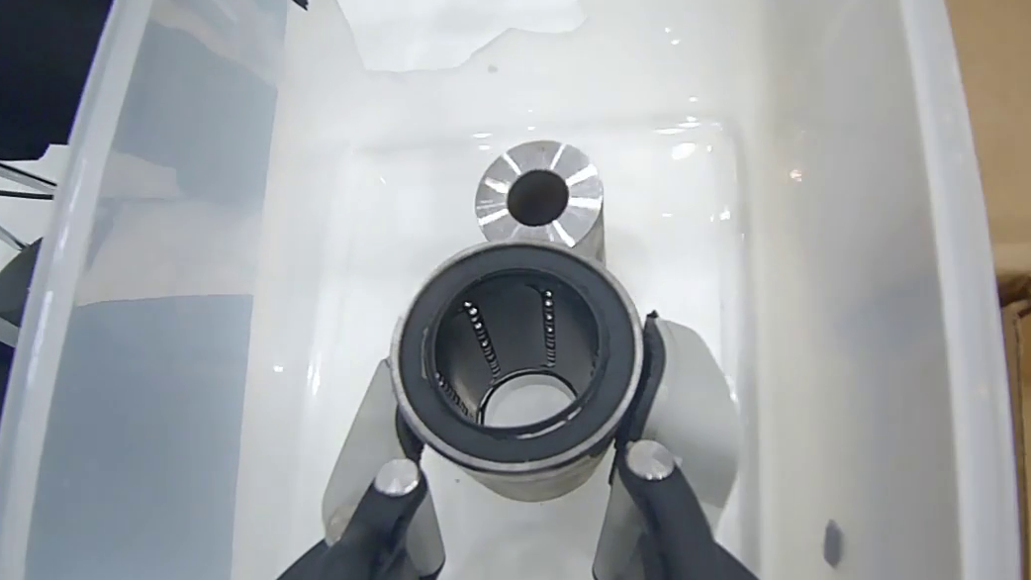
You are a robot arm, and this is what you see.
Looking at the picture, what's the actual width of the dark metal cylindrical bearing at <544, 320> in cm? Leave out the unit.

5.2

